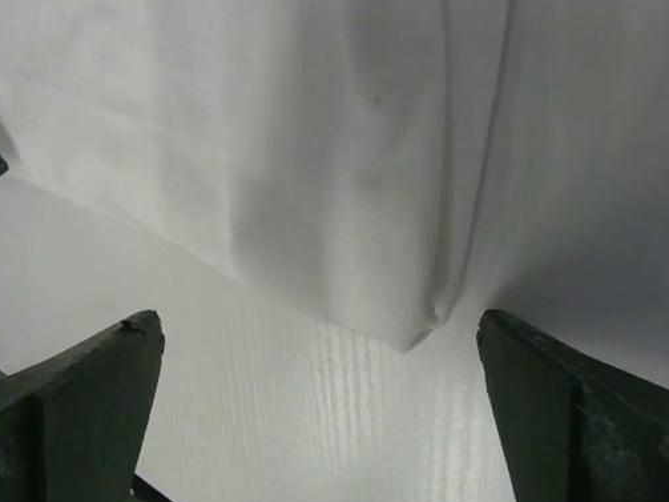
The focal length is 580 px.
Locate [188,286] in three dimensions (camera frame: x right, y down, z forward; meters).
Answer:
(-0.059, 0.015, 0.232)

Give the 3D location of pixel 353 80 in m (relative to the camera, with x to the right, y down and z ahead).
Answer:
(0.005, -0.043, 0.146)

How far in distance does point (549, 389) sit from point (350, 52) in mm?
91

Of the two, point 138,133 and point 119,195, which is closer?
point 138,133

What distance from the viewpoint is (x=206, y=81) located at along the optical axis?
6.92 inches

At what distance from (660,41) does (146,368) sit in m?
0.13

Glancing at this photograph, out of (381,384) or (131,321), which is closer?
(131,321)

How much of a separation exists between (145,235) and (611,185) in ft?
0.58

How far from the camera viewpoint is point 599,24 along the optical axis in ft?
0.36

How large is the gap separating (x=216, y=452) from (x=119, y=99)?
0.17m

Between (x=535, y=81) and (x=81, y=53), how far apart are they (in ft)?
0.53

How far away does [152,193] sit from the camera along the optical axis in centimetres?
21.0

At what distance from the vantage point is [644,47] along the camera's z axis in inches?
4.17

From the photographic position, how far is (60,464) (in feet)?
0.29

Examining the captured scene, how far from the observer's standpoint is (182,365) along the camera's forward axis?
26.4 cm

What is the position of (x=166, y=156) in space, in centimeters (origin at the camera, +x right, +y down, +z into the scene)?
(-5.8, -3.3, 19.8)

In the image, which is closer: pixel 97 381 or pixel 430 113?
pixel 97 381

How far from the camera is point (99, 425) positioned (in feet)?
0.35

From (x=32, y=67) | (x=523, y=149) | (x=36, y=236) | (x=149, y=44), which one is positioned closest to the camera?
(x=523, y=149)

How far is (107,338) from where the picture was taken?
4.56 inches

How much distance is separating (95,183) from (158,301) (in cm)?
5.8

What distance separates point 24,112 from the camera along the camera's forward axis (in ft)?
0.77

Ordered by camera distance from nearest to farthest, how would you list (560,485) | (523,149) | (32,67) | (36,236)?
(560,485) → (523,149) → (32,67) → (36,236)
